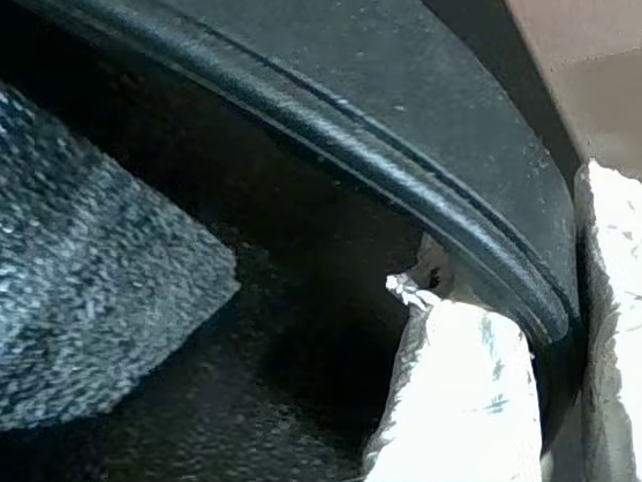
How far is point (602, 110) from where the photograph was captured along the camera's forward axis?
0.461 metres

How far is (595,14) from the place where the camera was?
0.374 meters

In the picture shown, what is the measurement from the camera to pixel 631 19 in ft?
1.203

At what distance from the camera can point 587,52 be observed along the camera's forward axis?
0.409 meters

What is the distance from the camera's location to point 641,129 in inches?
18.45
